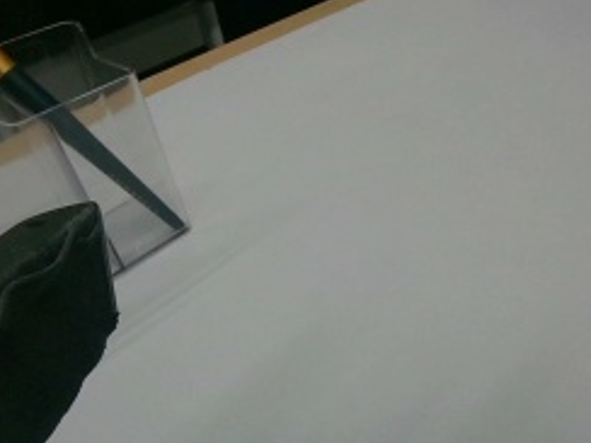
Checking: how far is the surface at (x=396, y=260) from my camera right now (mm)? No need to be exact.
235 mm.
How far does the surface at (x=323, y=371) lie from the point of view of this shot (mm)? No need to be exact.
192 mm.
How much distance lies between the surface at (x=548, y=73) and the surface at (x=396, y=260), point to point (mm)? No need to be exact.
217 mm.
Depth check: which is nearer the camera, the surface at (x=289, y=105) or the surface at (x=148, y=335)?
The surface at (x=148, y=335).
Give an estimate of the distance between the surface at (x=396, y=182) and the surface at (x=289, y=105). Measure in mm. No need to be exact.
137 mm.
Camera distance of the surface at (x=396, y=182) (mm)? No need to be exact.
285 mm.
